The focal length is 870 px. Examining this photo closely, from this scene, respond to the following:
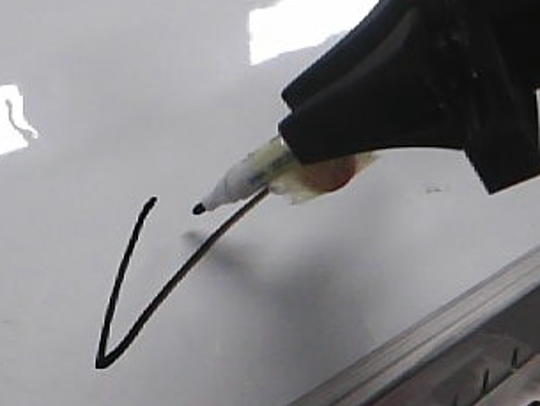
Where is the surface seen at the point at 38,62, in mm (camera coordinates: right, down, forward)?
(-108, -65, 402)

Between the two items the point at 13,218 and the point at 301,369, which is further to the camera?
the point at 301,369

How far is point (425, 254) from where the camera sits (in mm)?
480

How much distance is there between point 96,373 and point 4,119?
0.392 feet

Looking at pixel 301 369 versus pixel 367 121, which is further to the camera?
pixel 301 369

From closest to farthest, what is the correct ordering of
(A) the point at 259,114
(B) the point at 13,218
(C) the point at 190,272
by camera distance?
(B) the point at 13,218, (C) the point at 190,272, (A) the point at 259,114

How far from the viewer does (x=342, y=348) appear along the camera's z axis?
1.377 feet

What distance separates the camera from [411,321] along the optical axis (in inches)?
17.74

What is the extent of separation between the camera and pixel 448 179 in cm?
51.8

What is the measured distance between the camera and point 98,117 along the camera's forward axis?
1.332 feet

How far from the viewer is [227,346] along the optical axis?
38.7 cm

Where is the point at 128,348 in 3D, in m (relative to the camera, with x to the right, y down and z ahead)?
(-0.059, 0.061, 0.360)

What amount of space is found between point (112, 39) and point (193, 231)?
0.106 m

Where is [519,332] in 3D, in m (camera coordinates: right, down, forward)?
(0.183, 0.096, 0.656)

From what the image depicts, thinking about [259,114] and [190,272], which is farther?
[259,114]

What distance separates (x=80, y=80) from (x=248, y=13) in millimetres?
123

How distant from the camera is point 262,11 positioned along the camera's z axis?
50.0 cm

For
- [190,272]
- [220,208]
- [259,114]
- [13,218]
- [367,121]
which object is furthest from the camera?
[259,114]

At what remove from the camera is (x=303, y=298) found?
1.384 ft

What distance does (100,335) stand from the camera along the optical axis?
0.356 meters

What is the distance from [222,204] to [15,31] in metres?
0.126

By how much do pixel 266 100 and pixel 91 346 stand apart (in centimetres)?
17.9

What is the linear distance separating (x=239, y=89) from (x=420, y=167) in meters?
0.119
